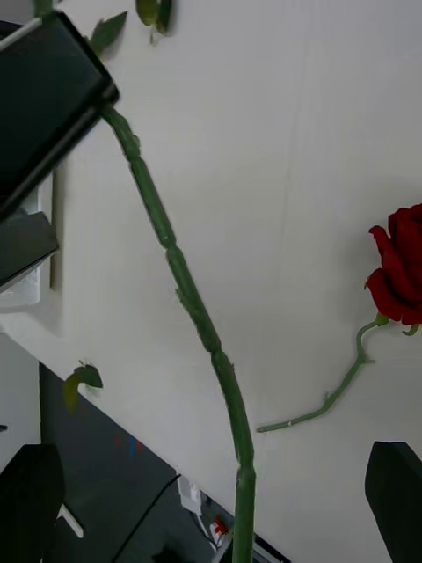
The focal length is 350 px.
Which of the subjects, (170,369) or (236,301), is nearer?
(236,301)

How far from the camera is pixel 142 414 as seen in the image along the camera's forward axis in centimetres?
56.6

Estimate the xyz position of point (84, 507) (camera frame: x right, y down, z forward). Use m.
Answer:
(-0.863, 1.593, 2.425)

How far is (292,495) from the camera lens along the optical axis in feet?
1.28

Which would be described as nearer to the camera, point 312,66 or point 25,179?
point 25,179

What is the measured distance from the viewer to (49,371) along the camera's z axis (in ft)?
8.44

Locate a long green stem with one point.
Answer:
(189, 296)

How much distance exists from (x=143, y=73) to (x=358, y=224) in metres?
0.37

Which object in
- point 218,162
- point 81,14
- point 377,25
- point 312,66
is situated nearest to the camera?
point 377,25

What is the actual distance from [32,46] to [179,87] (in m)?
0.40

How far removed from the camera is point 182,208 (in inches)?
18.01

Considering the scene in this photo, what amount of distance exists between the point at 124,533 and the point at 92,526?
0.42 m

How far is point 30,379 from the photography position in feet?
8.51

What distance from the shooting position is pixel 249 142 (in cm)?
37.9

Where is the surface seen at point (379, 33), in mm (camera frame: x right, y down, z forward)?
(144, -207, 285)

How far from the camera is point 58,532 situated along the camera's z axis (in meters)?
2.78

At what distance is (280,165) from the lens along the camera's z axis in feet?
1.17

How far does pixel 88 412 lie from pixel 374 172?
2.36 meters
